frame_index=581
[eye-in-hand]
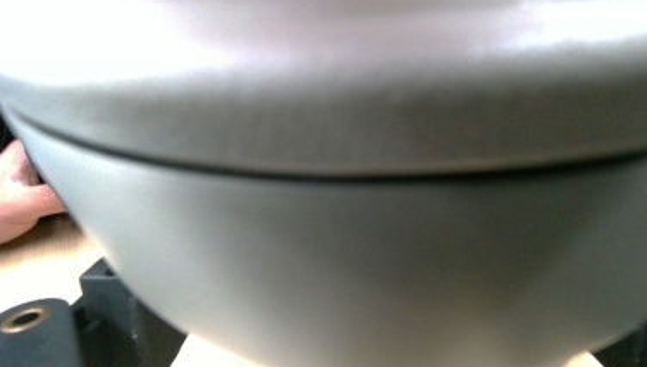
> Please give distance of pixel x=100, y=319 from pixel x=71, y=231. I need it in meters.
0.283 metres
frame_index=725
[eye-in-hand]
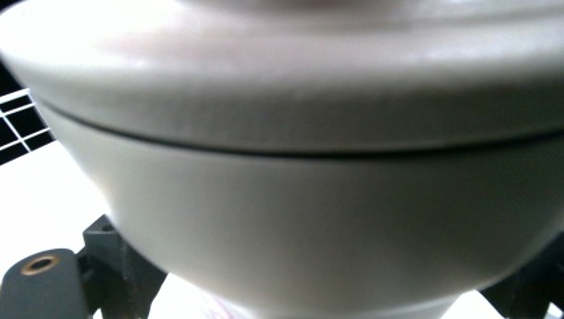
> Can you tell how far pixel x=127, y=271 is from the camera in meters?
0.078 metres
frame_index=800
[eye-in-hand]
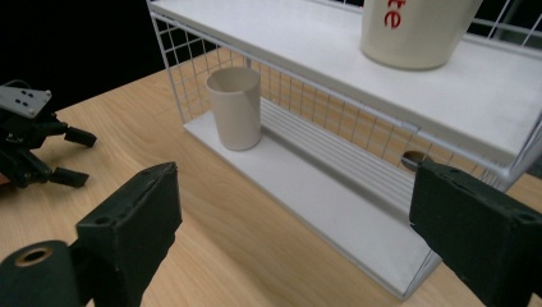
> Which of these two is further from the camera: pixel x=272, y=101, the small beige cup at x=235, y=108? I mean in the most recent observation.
pixel x=272, y=101
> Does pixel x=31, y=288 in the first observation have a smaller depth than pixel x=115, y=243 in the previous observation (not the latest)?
no
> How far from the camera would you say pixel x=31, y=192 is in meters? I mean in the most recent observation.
0.388 metres
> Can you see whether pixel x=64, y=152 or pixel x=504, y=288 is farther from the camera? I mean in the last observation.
pixel x=64, y=152
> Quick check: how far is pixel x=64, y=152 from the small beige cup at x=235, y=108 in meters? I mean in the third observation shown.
0.304 metres
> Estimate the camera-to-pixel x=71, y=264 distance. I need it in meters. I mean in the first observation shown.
0.279 metres
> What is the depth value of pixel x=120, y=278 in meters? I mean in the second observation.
0.078 metres
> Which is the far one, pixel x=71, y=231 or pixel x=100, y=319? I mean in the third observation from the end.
pixel x=71, y=231
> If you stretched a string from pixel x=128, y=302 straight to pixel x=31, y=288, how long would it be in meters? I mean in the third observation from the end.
0.255 metres
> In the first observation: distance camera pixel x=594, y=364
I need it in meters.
0.183 metres
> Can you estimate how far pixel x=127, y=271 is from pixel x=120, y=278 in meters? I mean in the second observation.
0.003 metres
